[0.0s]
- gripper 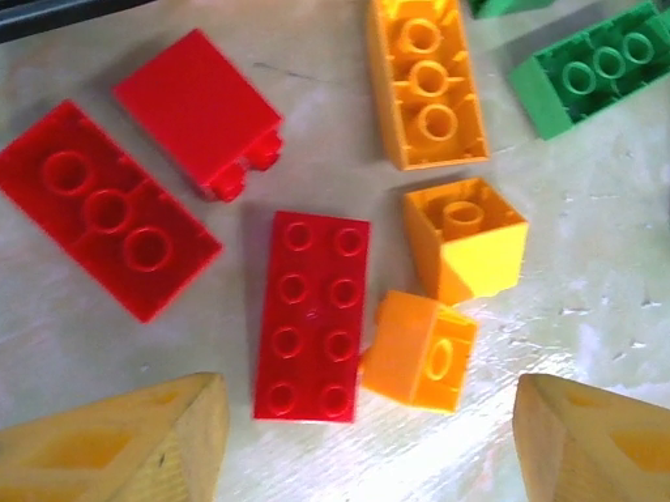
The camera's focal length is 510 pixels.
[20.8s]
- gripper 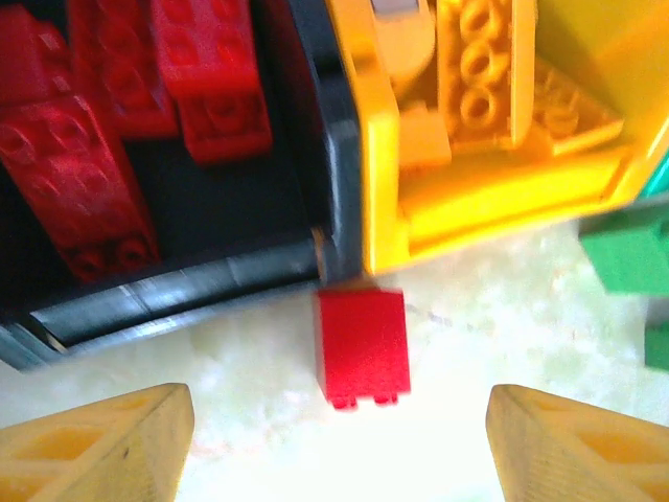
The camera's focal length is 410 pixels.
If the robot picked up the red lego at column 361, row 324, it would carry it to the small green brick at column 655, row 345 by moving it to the right in the frame.
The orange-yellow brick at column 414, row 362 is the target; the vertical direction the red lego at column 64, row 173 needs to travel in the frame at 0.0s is down.
